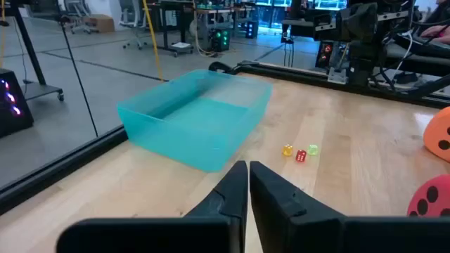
Prompt: Someone wants to drag the teal tray seen at (191, 119) to the red die seen at (430, 201). Do they drag it right or left in the picture?
Response: Right.

Prompt: Would the fingertips end up beyond the teal tray seen at (191, 119) if the gripper moved forward exactly 200 millimeters? (yes/no)
Response: No.

Prompt: Moving the teal tray seen at (191, 119) toward the red die seen at (430, 201): up or down, as seen in the picture?
Response: Down.

Prompt: Taking the teal tray seen at (191, 119) as the reference, is the red die seen at (430, 201) farther or closer from the camera's point of view?
Response: Closer.

